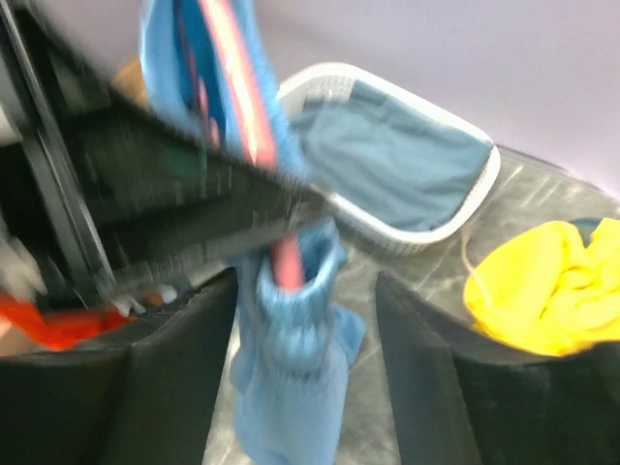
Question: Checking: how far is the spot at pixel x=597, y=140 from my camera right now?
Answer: Measured from the camera, the spot at pixel x=597, y=140 is 0.583m away.

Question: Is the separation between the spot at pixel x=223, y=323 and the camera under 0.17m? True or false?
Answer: true

